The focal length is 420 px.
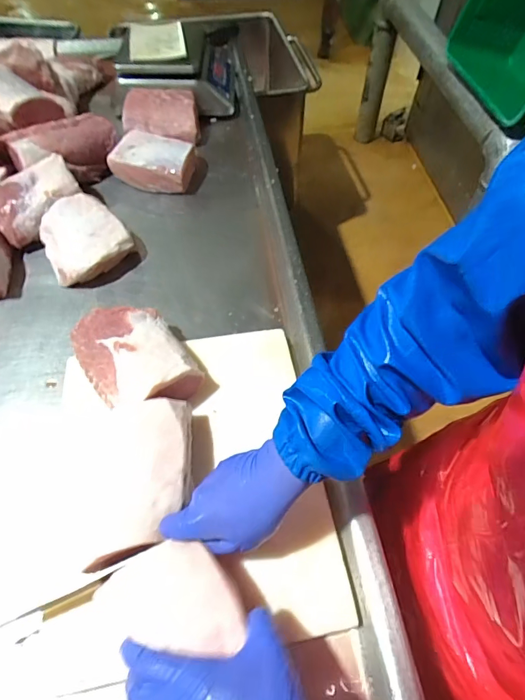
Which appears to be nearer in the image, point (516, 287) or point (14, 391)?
point (516, 287)

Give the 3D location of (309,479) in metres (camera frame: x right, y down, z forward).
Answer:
(0.039, 0.109, 0.352)

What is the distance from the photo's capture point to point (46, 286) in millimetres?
682

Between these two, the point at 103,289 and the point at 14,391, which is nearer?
the point at 14,391

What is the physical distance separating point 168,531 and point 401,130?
2454mm

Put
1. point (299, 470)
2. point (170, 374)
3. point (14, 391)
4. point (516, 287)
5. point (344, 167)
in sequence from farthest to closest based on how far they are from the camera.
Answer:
point (344, 167) → point (14, 391) → point (170, 374) → point (299, 470) → point (516, 287)

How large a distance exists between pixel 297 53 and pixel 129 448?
6.145 ft

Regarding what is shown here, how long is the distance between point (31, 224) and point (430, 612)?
2.591 ft

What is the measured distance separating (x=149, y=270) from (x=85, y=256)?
10.0cm

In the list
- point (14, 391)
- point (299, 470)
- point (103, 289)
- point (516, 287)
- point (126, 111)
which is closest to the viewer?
point (516, 287)

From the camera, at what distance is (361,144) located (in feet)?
7.385

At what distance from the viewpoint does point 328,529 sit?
0.455 metres

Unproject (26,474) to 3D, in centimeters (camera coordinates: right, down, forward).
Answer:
(-29.7, 15.6, 52.9)

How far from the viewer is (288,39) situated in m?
1.719

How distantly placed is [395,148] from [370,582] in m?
2.232

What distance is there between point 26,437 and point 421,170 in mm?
2244

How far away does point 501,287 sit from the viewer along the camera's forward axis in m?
0.247

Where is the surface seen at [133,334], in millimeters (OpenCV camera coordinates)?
(-161, -19, 525)

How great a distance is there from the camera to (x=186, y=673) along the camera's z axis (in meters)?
0.320

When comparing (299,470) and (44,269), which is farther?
(44,269)

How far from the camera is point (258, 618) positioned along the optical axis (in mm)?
360

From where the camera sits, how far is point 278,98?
136.9cm

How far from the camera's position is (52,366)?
0.596 m
